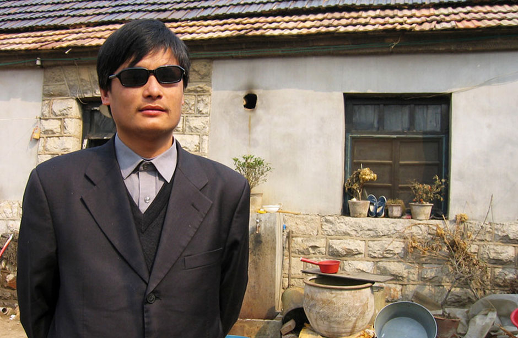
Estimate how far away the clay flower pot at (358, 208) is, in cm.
580.1
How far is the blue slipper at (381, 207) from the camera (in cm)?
587.9
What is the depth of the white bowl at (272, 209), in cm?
585.2
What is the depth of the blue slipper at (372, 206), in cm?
591.0
